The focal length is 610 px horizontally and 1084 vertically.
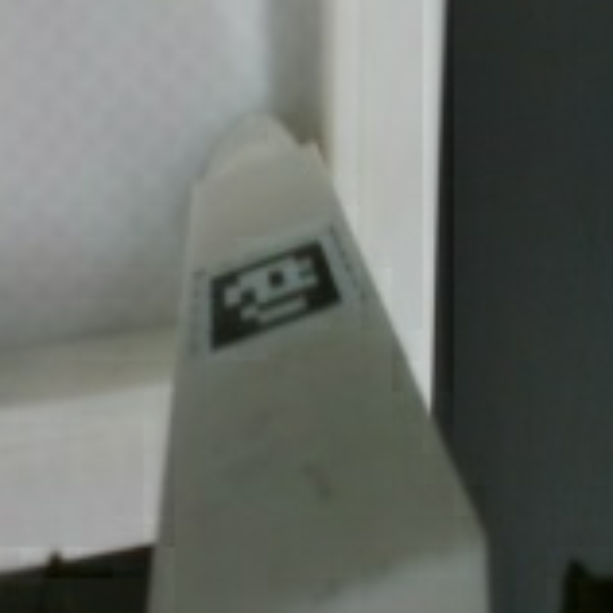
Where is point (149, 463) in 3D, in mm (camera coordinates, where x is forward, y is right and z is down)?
(165, -43, 24)

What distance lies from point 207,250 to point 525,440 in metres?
0.135

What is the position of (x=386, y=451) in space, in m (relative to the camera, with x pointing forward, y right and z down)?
(0.074, 0.010, 0.010)

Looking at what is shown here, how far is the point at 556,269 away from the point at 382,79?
0.268ft

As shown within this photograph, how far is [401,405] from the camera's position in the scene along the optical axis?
80 mm

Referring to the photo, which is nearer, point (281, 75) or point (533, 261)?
point (281, 75)

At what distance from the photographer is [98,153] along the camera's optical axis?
17.4 cm

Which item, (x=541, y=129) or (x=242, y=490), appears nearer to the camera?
(x=242, y=490)

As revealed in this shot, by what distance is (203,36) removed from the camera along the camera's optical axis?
17.3 cm

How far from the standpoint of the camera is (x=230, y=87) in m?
0.176

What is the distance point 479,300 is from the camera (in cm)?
20.2

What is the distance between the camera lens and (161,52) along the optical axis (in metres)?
0.172

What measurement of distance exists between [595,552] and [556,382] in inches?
1.69

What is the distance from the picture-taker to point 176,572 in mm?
67

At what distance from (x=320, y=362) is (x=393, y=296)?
82 mm

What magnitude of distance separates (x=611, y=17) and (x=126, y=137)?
147 mm

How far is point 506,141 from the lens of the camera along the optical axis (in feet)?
0.635

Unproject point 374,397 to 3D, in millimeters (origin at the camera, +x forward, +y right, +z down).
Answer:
(82, 9, 7)

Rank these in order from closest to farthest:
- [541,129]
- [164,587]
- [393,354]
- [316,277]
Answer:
[164,587]
[393,354]
[316,277]
[541,129]

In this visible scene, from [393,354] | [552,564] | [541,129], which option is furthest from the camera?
[552,564]

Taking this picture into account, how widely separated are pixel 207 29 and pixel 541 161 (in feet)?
0.347

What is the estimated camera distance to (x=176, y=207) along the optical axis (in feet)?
0.591

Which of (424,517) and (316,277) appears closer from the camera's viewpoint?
(424,517)
